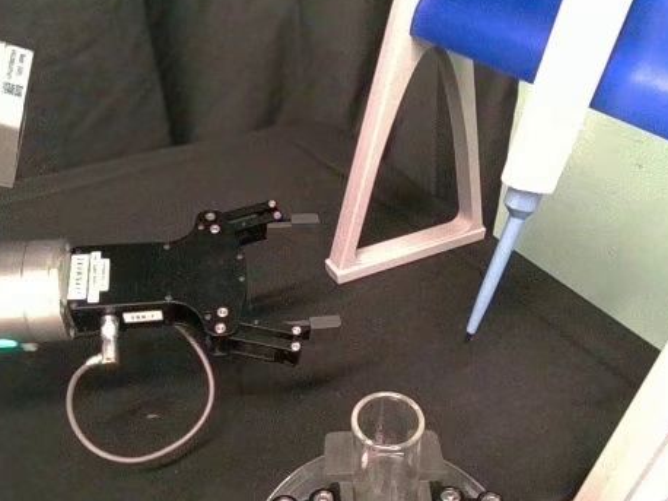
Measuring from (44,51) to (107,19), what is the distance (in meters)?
0.07

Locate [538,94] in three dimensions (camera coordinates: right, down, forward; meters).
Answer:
(0.101, -0.077, 0.285)

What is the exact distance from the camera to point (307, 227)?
0.38m

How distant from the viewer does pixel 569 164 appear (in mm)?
826

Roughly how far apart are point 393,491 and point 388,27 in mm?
357

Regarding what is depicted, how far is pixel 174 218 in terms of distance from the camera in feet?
1.99

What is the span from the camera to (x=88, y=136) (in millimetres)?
688

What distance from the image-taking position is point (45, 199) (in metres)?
0.64

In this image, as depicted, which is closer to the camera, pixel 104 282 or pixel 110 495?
pixel 104 282

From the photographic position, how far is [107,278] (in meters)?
0.32

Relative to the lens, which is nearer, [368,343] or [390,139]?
[368,343]

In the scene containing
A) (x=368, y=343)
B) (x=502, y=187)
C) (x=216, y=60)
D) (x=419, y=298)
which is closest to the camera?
(x=368, y=343)

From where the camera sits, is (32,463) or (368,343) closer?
(32,463)

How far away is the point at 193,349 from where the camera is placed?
0.43m

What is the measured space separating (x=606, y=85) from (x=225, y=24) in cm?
53.1

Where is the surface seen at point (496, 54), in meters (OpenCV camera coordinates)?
(0.099, -0.118, 0.351)

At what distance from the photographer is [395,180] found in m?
0.67

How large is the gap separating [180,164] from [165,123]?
6.2cm

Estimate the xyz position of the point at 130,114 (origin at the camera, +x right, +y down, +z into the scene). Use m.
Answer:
(-0.245, -0.163, 0.698)

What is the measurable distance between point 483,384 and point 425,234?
18.3 centimetres

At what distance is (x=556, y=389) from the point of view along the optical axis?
1.340 feet

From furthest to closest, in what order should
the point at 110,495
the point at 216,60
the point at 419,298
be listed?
the point at 216,60, the point at 419,298, the point at 110,495

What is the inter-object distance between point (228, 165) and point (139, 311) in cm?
41.2
